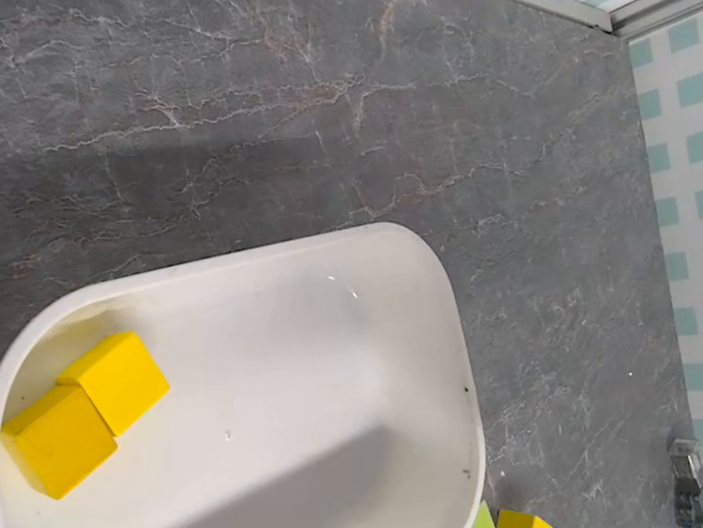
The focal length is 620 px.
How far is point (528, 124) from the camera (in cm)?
54.2
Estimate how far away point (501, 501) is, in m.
0.453
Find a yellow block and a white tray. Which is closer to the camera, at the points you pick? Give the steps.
Yellow block: pixel (122, 380), depth ≈ 26.0 cm
White tray: pixel (289, 491), depth ≈ 33.5 cm
Compare the depths: 26.0 < 33.5
Answer: yellow block
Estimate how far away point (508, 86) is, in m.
0.529
